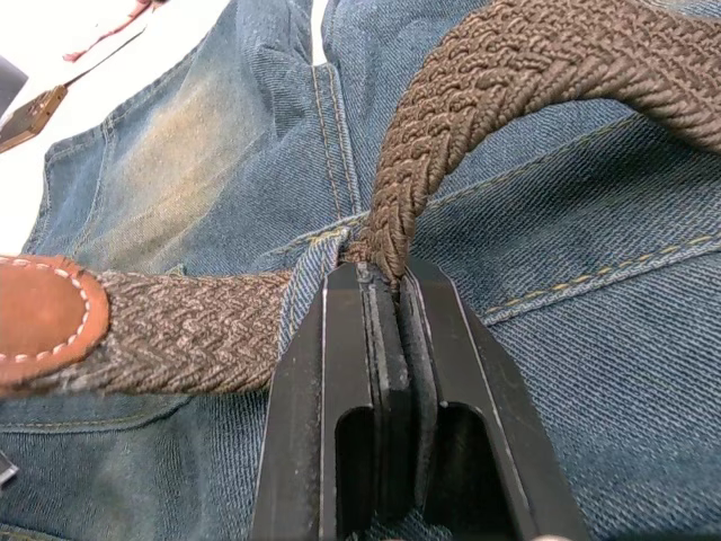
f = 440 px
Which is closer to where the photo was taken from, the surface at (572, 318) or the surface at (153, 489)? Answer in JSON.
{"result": "surface at (572, 318)"}
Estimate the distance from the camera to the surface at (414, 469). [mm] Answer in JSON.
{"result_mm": 64}
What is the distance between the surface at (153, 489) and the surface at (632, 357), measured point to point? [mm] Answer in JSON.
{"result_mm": 139}
